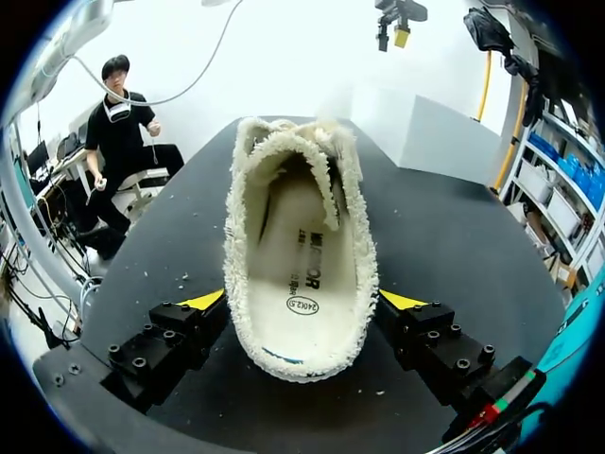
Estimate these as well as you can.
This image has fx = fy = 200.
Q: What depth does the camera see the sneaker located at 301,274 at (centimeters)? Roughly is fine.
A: 11 centimeters
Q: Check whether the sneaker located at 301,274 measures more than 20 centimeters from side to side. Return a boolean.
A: False
